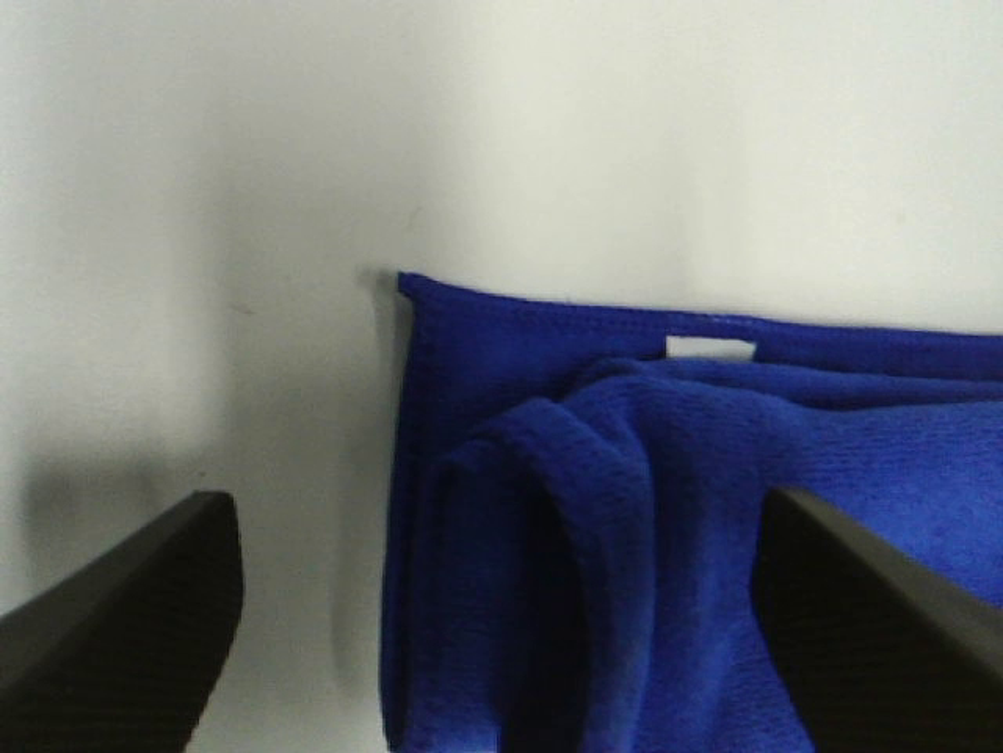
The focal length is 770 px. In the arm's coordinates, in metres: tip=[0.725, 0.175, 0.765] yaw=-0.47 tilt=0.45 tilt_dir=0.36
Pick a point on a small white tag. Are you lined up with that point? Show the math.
Small white tag: pixel (709, 347)
Going straight down, the gripper lands at: (468, 519)
Error right in the image ≈ 0.066 m
Error up in the image ≈ 0.030 m
Image right, in the arm's axes = (cos(yaw), sin(yaw)) = (cos(-0.47), sin(-0.47)) = (0.892, -0.453)
Image up, in the arm's axes = (-sin(yaw), cos(yaw)) = (0.453, 0.892)
Move = error right × image right + error up × image up = 0.066 × (0.892, -0.453) + 0.030 × (0.453, 0.892) = (0.072, -0.003) m
New position = tip + move = (0.725, 0.175) + (0.072, -0.003) = (0.797, 0.172) m
Distance to move = √(0.072² + (-0.003)²) = 0.072 m
Lined up (within 0.02 m)? 0.072 ≥ 0.02, so no
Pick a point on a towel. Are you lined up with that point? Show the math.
Towel: pixel (627, 520)
Going straight down, the gripper lands at: (468, 519)
Error right in the image ≈ 0.023 m
Error up in the image ≈ 0.003 m
Image right, in the arm's axes = (cos(yaw), sin(yaw)) = (cos(-0.47), sin(-0.47)) = (0.892, -0.453)
Image up, in the arm's axes = (-sin(yaw), cos(yaw)) = (0.453, 0.892)
Move = error right × image right + error up × image up = 0.023 × (0.892, -0.453) + 0.003 × (0.453, 0.892) = (0.022, -0.008) m
New position = tip + move = (0.725, 0.175) + (0.022, -0.008) = (0.747, 0.167) m
Distance to move = √(0.022² + (-0.008)²) = 0.023 m
Lined up (within 0.02 m)? 0.023 ≥ 0.02, so no
